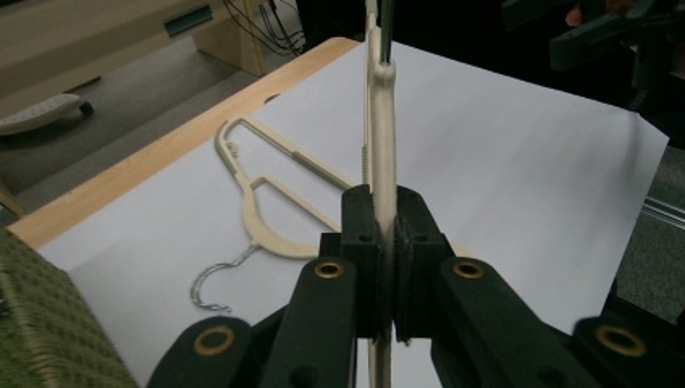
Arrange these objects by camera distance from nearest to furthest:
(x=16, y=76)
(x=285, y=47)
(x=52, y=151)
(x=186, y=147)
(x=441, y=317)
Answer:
(x=441, y=317) → (x=186, y=147) → (x=16, y=76) → (x=52, y=151) → (x=285, y=47)

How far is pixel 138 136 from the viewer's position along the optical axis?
1.507 meters

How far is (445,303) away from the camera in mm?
68

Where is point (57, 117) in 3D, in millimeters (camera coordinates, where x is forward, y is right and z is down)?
(1534, -1261, -338)

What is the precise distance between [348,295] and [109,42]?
1.543m

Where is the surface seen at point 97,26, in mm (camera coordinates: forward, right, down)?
(1192, -842, -574)

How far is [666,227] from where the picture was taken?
3.421 ft

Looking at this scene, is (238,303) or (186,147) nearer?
(238,303)

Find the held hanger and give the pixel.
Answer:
(382,122)

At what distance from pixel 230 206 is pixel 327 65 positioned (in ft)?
1.081

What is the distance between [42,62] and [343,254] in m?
1.499

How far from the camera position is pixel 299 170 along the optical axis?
0.450 metres

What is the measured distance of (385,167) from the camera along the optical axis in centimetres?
9.1

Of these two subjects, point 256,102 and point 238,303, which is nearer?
point 238,303

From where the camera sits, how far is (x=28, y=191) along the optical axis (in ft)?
4.353

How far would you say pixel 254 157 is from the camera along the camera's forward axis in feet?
1.550

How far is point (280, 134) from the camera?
0.488m

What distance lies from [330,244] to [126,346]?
0.319 meters
